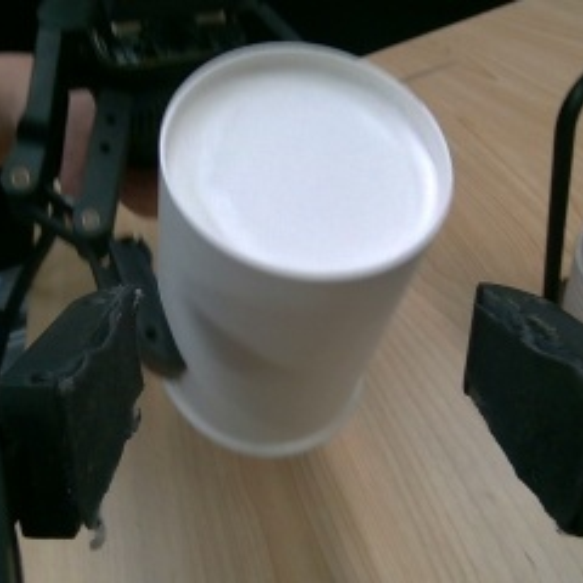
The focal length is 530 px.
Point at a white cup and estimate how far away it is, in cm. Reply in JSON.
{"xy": [307, 163], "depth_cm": 11.4}
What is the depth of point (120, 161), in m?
0.152
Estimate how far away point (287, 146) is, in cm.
11.6
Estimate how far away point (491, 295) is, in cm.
9.1
